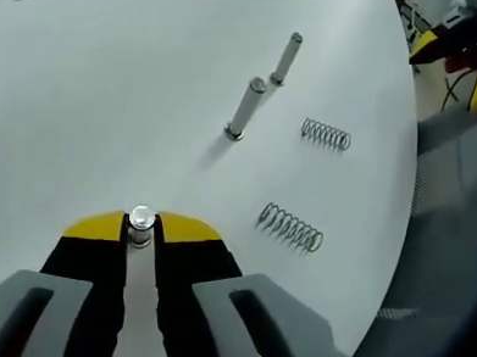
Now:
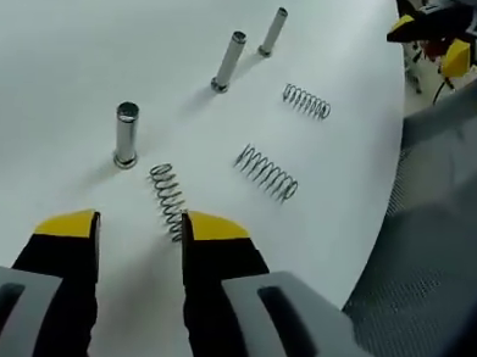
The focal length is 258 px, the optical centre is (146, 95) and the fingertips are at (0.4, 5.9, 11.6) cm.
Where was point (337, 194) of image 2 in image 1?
[359, 233]
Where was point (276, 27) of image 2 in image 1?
[289, 54]
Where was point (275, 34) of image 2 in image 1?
[288, 61]
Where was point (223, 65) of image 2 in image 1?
[239, 113]
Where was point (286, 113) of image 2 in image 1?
[305, 153]
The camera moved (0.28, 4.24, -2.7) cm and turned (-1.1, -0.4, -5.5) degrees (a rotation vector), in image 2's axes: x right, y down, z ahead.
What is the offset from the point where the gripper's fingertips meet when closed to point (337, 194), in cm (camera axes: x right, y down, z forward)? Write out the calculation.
Match in image 1: (359, 233)
Lens distortion: too large to triangulate
Depth by eye ≈ 16.2 cm
Right of the camera ≈ 16.2 cm
Down from the camera ≈ 8.4 cm
Offset = (right, down, depth) − fingertips = (16.2, 8.4, 16.2) − (0.4, 5.9, 11.6) = (15.8, 2.5, 4.6) cm
Between the fingers? no
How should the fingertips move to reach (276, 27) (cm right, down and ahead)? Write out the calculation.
Match in image 1: (289, 54)
Lens distortion: too large to triangulate
Depth by eye ≈ 23.4 cm
Right of the camera ≈ 13.4 cm
Down from the camera ≈ -7.0 cm
Offset = (right, down, depth) − fingertips = (13.4, -7.0, 23.4) − (0.4, 5.9, 11.6) = (13.0, -12.9, 11.8) cm
Between the fingers? no
